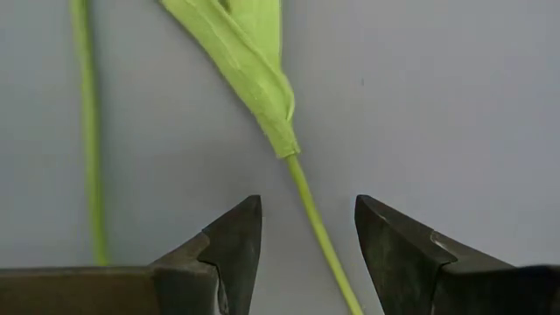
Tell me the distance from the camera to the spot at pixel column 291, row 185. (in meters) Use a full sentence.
In this image, the depth of the spot at pixel column 291, row 185 is roughly 0.119 m.
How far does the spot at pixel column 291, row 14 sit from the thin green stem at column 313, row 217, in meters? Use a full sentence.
The vector from the thin green stem at column 313, row 217 to the spot at pixel column 291, row 14 has a length of 0.082 m.
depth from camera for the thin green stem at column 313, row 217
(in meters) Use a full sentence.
The thin green stem at column 313, row 217 sits 0.118 m from the camera.
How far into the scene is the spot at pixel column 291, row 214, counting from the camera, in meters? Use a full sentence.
Seen from the camera, the spot at pixel column 291, row 214 lies at a depth of 0.120 m.
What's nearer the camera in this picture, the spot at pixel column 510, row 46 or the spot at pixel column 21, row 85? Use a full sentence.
Of the spot at pixel column 510, row 46 and the spot at pixel column 21, row 85, the shallower in depth is the spot at pixel column 21, row 85.
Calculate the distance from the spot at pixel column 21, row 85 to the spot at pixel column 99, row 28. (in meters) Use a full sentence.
The spot at pixel column 21, row 85 and the spot at pixel column 99, row 28 are 0.033 m apart.
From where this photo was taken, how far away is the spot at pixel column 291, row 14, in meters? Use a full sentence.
The spot at pixel column 291, row 14 appears at a camera distance of 0.111 m.
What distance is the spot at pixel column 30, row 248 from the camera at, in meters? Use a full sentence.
The z-distance from the camera to the spot at pixel column 30, row 248 is 0.103 m.
